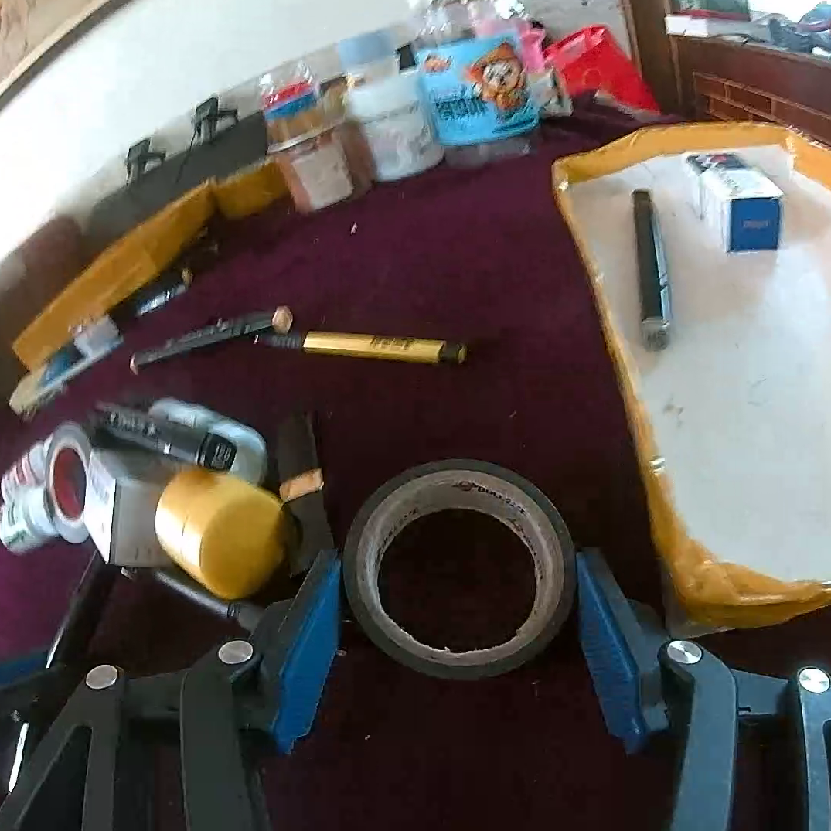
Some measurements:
In the camera image, which one lacks the other on its right side: the grey tape roll at (457, 484) or the yellow cap at (220, 526)?
Options: the yellow cap | the grey tape roll

the grey tape roll

If this photo were flipped vertically, top to bottom, would the grey tape roll at (457, 484) be on the left or right side of the yellow cap at (220, 526)?
Options: left | right

right

